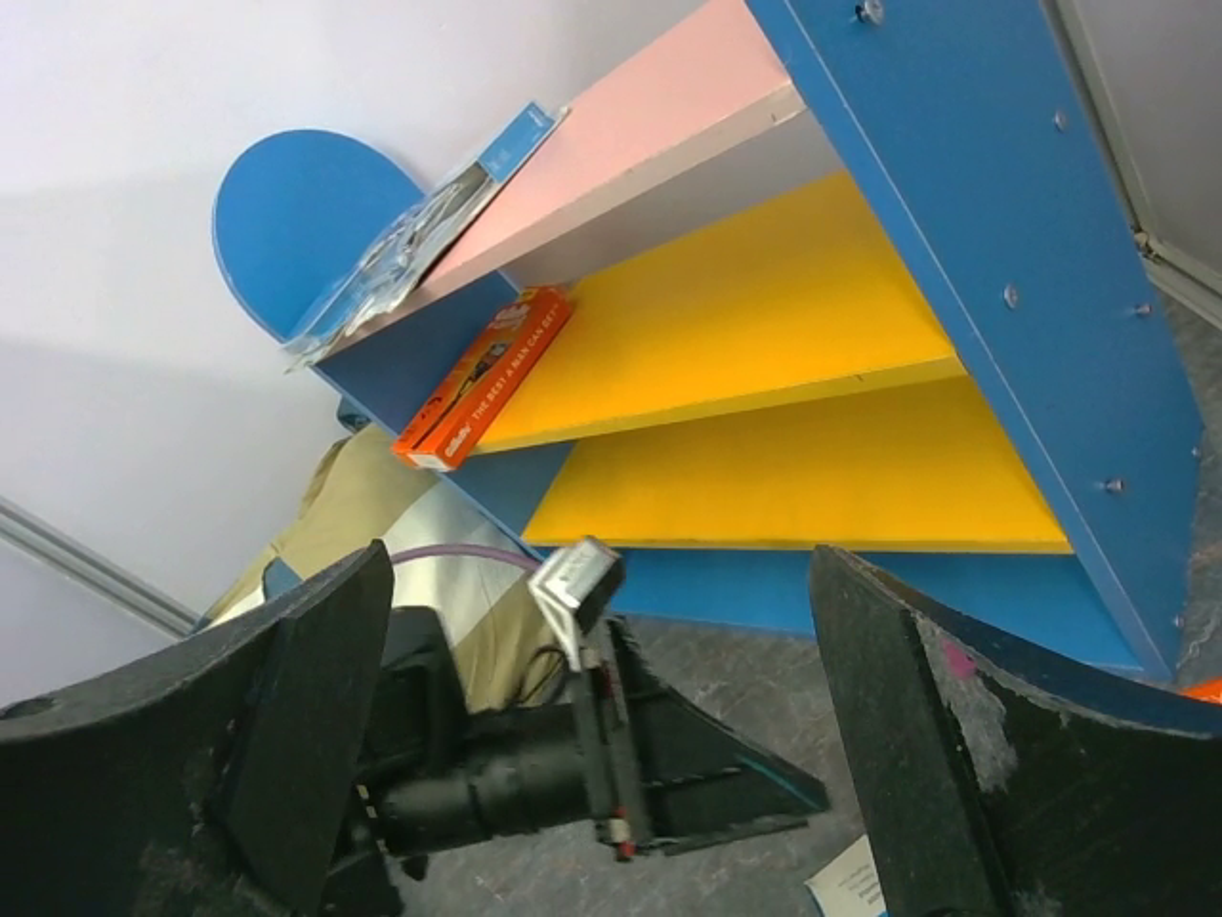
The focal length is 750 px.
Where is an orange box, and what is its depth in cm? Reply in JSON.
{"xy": [451, 421], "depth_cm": 59.5}
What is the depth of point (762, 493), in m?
0.54
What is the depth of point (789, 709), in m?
0.58
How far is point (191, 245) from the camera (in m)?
0.74
